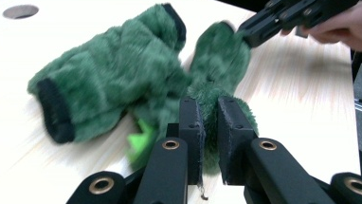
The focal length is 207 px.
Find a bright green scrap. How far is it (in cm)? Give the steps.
Position in the image: (141, 143)
Edge pixels: (127, 156), (149, 125)
Size in pixels = sqrt((149 - 127)**2 + (156 - 125)**2) = 38 px
Actual size ~ 3.6 cm
Depth = focal length * actual size / size in pixels = 207 * 3.6 / 38 = 19.6 cm
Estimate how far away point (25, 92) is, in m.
0.23
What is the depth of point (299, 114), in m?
0.25
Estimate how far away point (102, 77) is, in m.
0.17
